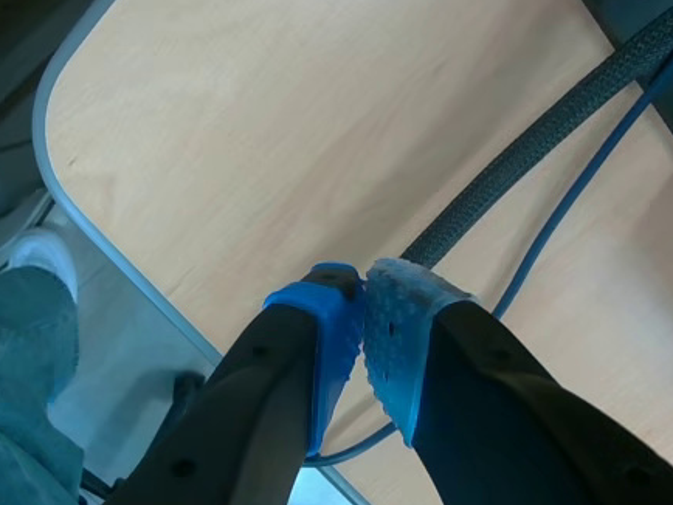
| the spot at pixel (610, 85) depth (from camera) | 25.2 cm |
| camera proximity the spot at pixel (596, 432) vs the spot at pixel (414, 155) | the spot at pixel (596, 432) |
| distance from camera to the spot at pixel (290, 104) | 27.6 cm |
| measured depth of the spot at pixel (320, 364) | 10.7 cm |
